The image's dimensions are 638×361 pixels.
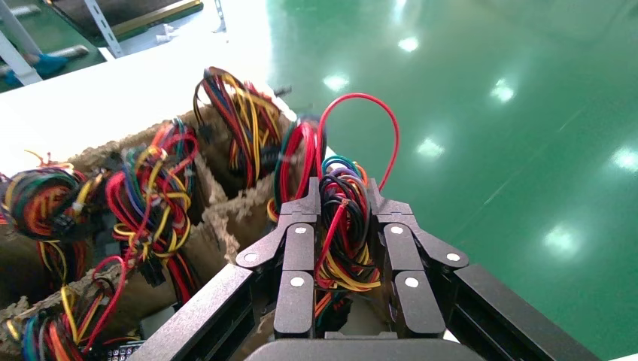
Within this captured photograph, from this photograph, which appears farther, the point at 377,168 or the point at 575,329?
the point at 377,168

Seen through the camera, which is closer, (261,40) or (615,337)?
(615,337)

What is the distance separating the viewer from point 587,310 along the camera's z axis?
43.49 inches

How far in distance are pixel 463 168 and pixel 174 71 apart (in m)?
1.24

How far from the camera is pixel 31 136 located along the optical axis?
0.66 meters

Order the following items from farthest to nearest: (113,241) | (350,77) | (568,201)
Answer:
(350,77) > (568,201) > (113,241)

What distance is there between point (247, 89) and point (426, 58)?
80.24 inches

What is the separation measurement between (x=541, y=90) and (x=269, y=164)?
2.06 metres

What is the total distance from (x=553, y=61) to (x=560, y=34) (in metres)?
0.35

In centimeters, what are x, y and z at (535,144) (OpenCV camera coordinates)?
(103.6, -19.1, 157.6)

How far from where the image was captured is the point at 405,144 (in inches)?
62.81

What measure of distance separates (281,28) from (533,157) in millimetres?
1770

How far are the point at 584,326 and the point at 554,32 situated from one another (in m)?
2.00

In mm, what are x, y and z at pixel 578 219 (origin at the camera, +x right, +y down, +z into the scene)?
(1044, 145, 1317)

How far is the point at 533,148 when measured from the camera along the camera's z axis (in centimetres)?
156.2

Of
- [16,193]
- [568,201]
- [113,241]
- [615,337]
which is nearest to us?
[16,193]

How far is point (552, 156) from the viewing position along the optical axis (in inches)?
60.17

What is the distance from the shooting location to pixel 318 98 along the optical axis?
1.81 meters

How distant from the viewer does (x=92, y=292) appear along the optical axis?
0.749 feet

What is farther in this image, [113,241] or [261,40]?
[261,40]

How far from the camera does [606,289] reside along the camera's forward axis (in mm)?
1145

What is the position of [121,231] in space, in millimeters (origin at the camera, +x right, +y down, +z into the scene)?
(-150, 35, 245)

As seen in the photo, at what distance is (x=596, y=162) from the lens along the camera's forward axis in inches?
58.94
